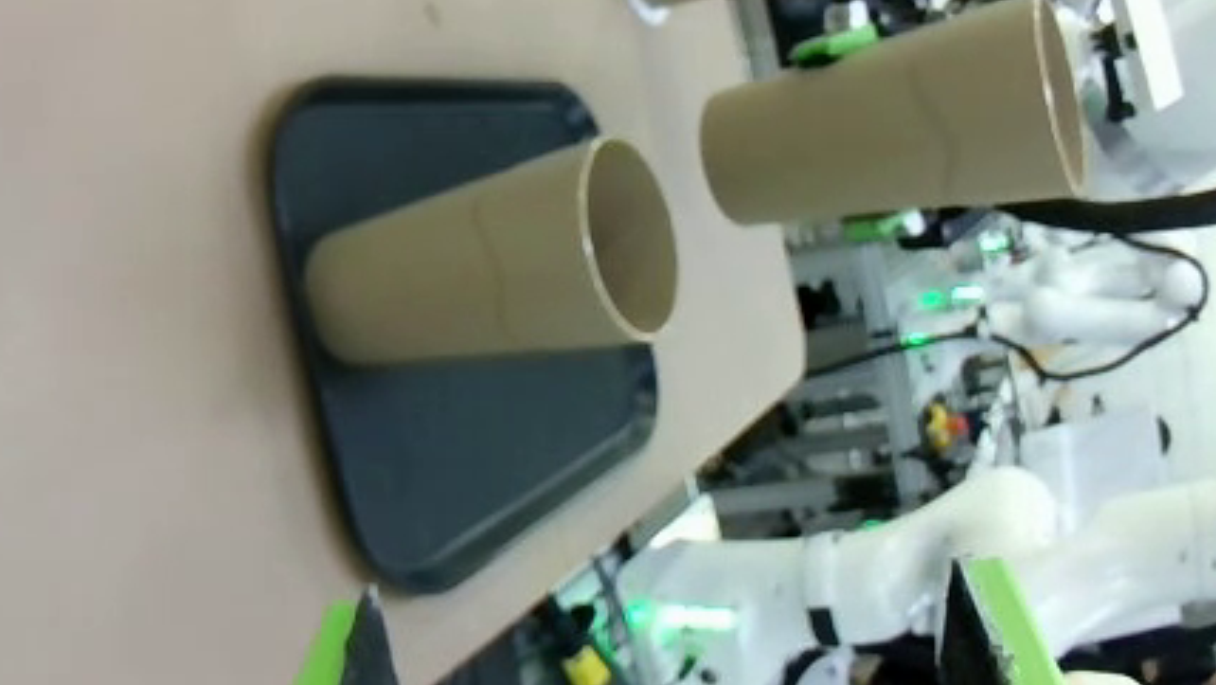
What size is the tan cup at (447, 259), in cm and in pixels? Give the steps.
Physical span ≈ 17.0 cm
Edges: (304, 276), (671, 235)
Span in the image = √((671 - 304)² + (276 - 235)²) = 369 px
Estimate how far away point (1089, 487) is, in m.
2.242
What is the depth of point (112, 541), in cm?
35.0
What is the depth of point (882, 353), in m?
2.200
